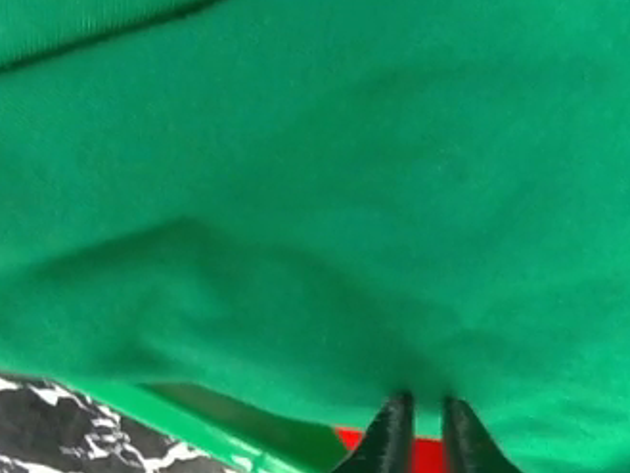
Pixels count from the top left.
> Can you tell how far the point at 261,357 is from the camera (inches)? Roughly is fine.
About 6 inches from the camera.
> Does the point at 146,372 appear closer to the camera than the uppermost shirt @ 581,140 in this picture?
no
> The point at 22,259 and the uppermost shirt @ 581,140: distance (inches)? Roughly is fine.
Roughly 4 inches in a straight line.
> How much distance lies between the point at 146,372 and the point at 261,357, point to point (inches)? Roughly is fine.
Looks like 1 inch.
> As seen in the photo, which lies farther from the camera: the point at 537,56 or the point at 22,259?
The point at 22,259 is farther.
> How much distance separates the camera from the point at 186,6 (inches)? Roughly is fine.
Estimated at 5 inches.
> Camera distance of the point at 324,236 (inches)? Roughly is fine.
Estimated at 6 inches.
